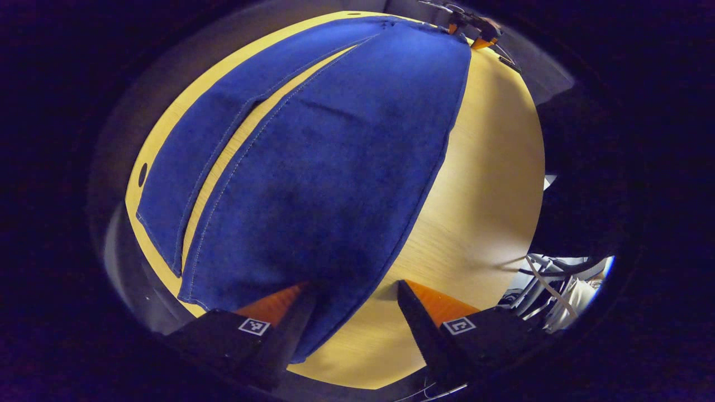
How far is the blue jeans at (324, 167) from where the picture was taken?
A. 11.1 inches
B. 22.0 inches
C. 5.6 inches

C

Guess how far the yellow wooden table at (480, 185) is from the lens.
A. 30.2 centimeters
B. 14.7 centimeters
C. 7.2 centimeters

B

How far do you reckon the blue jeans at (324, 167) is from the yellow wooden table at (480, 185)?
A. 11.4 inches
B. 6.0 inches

B

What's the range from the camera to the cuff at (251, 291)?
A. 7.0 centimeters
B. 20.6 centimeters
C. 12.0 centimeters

C

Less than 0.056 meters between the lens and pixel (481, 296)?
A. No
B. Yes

A

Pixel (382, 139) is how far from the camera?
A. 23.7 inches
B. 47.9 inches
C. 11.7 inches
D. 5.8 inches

D

